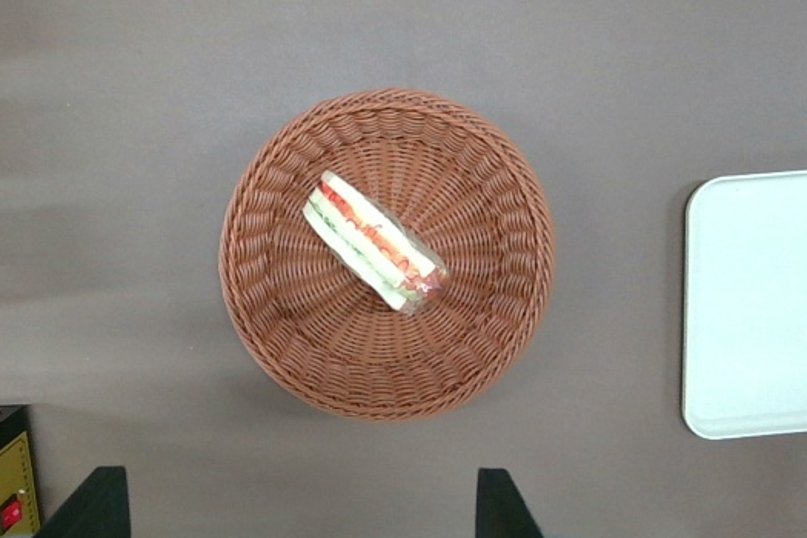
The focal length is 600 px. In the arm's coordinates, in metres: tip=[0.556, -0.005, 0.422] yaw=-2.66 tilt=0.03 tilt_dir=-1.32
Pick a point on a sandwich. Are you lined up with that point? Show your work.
Sandwich: pixel (375, 239)
Going straight down, the gripper lands at: (333, 281)
Gap right in the image ≈ 0.036 m
Gap up in the image ≈ 0.045 m
Image right, in the arm's axes = (cos(yaw), sin(yaw)) = (cos(-2.66), sin(-2.66)) = (-0.886, -0.463)
Image up, in the arm's axes = (-sin(yaw), cos(yaw)) = (0.463, -0.886)
Move = gap right · image right + gap up · image up = 0.036 · (-0.886, -0.463) + 0.045 · (0.463, -0.886) = (-0.011, -0.057) m
Target = tip + move = (0.556, -0.005) + (-0.011, -0.057) = (0.545, -0.062) m
Length of the move = √((-0.011)² + (-0.057)²) = 0.058 m
Lined up (within 0.02 m)? 0.058 ≥ 0.02, so no
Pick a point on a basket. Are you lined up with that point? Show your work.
Basket: pixel (471, 357)
Going straight down, the gripper lands at: (333, 281)
Gap right in the image ≈ 0.128 m
Gap up in the image ≈ -0.073 m
Image right, in the arm's axes = (cos(yaw), sin(yaw)) = (cos(-2.66), sin(-2.66)) = (-0.886, -0.463)
Image up, in the arm's axes = (-sin(yaw), cos(yaw)) = (0.463, -0.886)
Move = gap right · image right + gap up · image up = 0.128 · (-0.886, -0.463) + (-0.073) · (0.463, -0.886) = (-0.147, 0.005) m
Target = tip + move = (0.556, -0.005) + (-0.147, 0.005) = (0.409, 0.000) m
Length of the move = √((-0.147)² + 0.005²) = 0.147 m
Lined up (within 0.02 m)? 0.147 ≥ 0.02, so no
